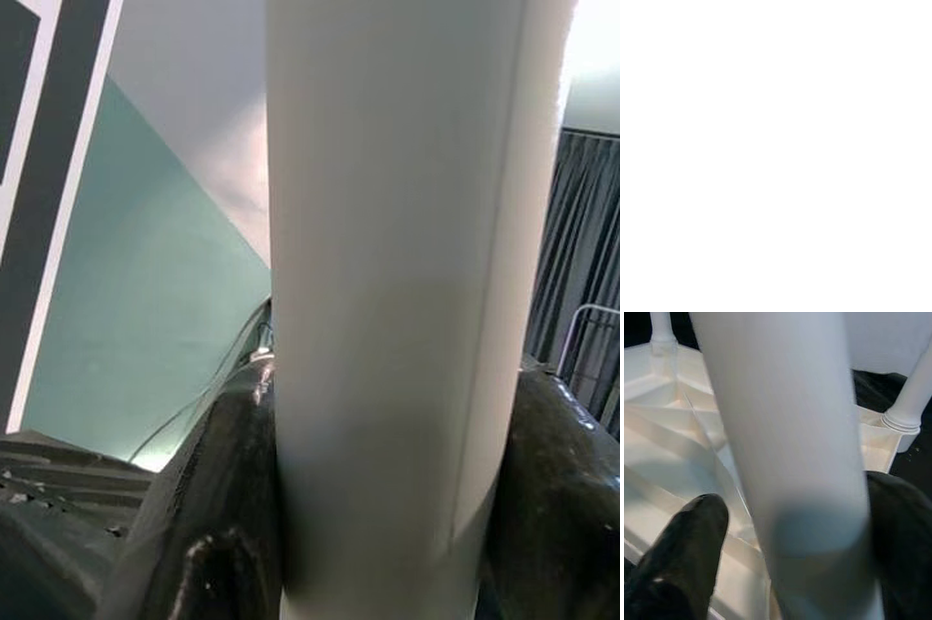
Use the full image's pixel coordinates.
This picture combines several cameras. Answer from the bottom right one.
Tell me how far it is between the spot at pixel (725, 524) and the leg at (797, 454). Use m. Estimated: 0.037 m.
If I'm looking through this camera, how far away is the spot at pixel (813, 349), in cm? About 6.0 cm.
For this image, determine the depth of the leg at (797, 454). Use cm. Maybe 6.4 cm.
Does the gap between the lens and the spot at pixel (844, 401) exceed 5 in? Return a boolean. False
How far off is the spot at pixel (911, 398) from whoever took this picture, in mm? Estimated at 361 mm.
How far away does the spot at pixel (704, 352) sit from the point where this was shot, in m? It's roughly 0.066 m from the lens.
